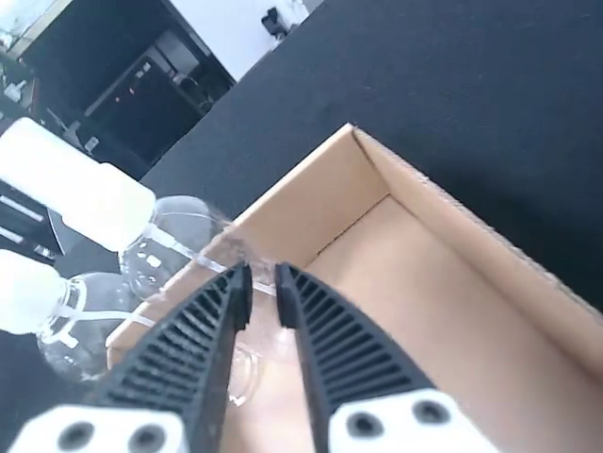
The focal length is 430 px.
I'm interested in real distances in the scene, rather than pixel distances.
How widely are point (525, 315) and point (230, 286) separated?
0.11 meters

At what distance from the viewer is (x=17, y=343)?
34.4 centimetres

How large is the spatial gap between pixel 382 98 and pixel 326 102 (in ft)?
0.14

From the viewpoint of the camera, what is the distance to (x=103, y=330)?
0.469 feet

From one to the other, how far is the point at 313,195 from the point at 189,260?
70 mm

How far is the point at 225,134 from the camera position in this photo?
1.057 feet

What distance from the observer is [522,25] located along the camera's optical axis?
22.0 centimetres

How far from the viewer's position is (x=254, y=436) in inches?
7.56

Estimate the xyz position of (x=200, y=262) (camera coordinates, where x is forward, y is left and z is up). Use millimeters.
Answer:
(149, 33, -14)

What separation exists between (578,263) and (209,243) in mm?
133

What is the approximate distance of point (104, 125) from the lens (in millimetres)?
1126

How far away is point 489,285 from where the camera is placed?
16.6cm

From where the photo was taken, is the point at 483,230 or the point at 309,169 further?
the point at 309,169

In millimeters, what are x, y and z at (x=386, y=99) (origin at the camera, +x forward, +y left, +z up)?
(247, -52, 71)

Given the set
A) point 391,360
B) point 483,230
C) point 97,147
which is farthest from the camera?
point 97,147

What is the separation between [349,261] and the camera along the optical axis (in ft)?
0.68

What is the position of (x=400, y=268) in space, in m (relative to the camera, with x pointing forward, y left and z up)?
(0.190, -0.047, -0.020)

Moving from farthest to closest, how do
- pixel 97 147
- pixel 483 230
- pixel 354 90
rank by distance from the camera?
pixel 97 147 → pixel 354 90 → pixel 483 230

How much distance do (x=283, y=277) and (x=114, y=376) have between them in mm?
53

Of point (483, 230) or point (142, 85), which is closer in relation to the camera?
point (483, 230)

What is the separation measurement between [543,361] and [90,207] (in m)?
0.16

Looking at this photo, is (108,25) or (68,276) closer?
(68,276)

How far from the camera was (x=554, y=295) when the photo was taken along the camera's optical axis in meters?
0.12
